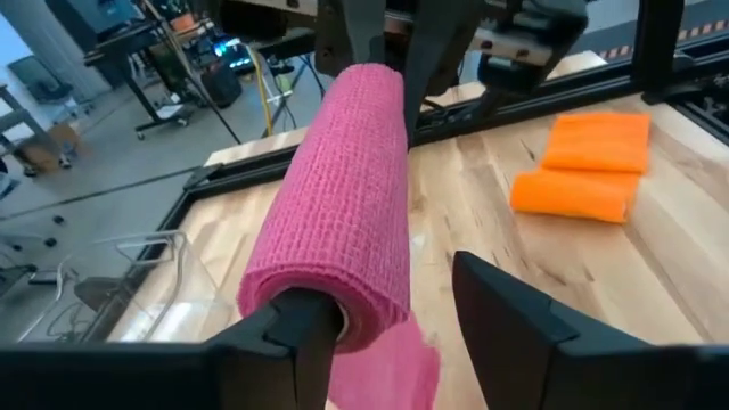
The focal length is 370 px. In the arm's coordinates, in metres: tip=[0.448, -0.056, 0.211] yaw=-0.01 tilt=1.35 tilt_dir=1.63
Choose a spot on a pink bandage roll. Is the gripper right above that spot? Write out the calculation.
Pink bandage roll: at (330, 249)
Where the gripper would land: (401, 272)
Gap right in the image ≈ -0.011 m
Gap up in the image ≈ -0.015 m, after correcting for the viewing angle (in raw pixels, the point is above the landing spot)
Image right, in the arm's axes = (cos(yaw), sin(yaw)) = (cos(-0.01), sin(-0.01)) = (1.000, -0.010)
Image up, in the arm's axes = (-sin(yaw), cos(yaw)) = (0.010, 1.000)
Move = gap right * image right + gap up * image up = -0.011 * (1.000, -0.010) + (-0.015) * (0.010, 1.000) = (-0.011, -0.015) m
Goal = tip + move = (0.448, -0.056) + (-0.011, -0.015) = (0.437, -0.071) m
Length of the move = sqrt((-0.011)^2 + (-0.015)^2) = 0.019 m
Lined up (within 0.02 m)? 0.019 < 0.02, so yes
